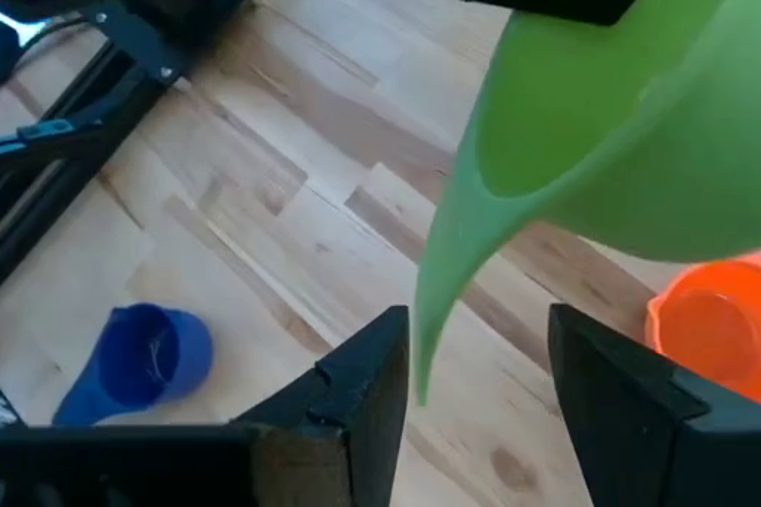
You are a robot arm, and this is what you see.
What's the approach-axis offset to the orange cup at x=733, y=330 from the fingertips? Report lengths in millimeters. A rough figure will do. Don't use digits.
One hundred seventy-two millimetres.
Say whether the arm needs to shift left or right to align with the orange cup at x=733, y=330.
Right.
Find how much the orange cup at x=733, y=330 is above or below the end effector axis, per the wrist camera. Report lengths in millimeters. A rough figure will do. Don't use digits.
One hundred five millimetres down.
